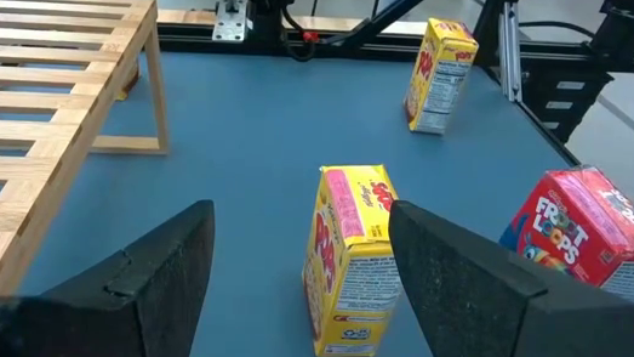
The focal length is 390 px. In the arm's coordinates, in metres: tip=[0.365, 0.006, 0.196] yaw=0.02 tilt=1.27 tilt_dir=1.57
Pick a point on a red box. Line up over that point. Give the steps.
Red box: pixel (577, 230)
Spot straight below the gripper: below the image
Offset right in the image ~ 0.187 m
Offset up in the image ~ 0.085 m
Image right, in the arm's axes = (cos(yaw), sin(yaw)) = (cos(0.02), sin(0.02)) = (1.000, 0.020)
Image up, in the arm's axes = (-sin(yaw), cos(yaw)) = (-0.020, 1.000)
Move = offset right * image right + offset up * image up = 0.187 * (1.000, 0.020) + 0.085 * (-0.020, 1.000) = (0.185, 0.089) m
Goal = tip + move = (0.365, 0.006) + (0.185, 0.089) = (0.550, 0.095) m
Distance to move = sqrt(0.185**2 + 0.089**2) = 0.205 m
Lined up before moving (within 0.02 m)? 0.205 >= 0.02, so no
